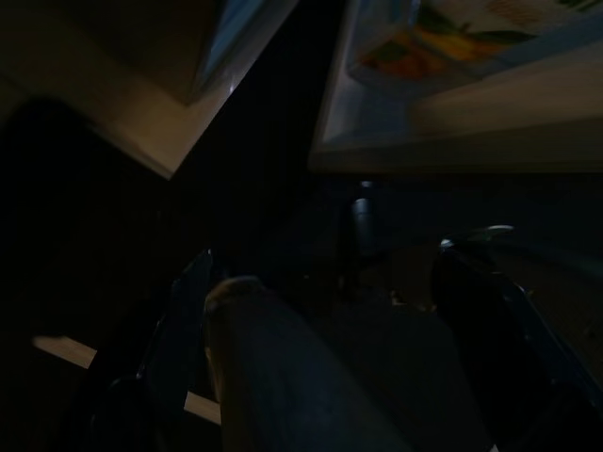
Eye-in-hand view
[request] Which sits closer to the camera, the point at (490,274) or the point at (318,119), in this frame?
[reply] the point at (490,274)
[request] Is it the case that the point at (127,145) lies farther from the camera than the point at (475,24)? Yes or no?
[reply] yes
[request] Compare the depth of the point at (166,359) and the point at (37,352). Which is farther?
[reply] the point at (37,352)
